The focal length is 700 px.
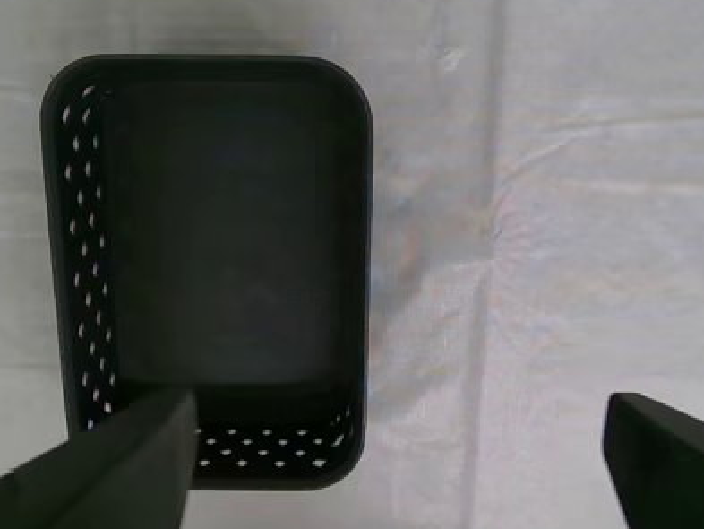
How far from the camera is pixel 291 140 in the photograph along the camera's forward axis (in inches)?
13.48

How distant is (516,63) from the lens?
0.34m

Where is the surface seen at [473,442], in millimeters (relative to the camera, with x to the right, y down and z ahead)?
(67, 98, 379)

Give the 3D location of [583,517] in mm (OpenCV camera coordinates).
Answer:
(132, 144, 390)

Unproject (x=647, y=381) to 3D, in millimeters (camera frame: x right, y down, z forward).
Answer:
(159, 63, 373)

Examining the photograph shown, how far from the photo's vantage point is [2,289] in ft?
1.18

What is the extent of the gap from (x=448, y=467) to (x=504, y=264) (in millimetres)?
118

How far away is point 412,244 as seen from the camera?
1.164 ft

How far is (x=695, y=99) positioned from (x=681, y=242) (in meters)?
0.07

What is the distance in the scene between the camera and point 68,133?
300 mm

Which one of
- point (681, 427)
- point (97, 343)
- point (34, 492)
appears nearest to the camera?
point (34, 492)

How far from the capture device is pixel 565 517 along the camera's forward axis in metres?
0.39

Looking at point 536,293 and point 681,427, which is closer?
point 681,427

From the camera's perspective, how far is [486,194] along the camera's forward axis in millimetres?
350

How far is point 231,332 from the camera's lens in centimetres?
36.3

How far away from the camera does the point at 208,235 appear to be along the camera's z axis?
1.154ft

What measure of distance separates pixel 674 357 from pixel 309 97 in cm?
23.5

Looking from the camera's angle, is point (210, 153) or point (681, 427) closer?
point (681, 427)

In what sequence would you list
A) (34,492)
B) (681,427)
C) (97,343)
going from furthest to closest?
(97,343), (681,427), (34,492)

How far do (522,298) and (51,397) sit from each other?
25.8 centimetres

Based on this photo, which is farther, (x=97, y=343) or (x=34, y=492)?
(x=97, y=343)

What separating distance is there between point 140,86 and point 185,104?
2.3 cm

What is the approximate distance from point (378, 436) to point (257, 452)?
7.0cm
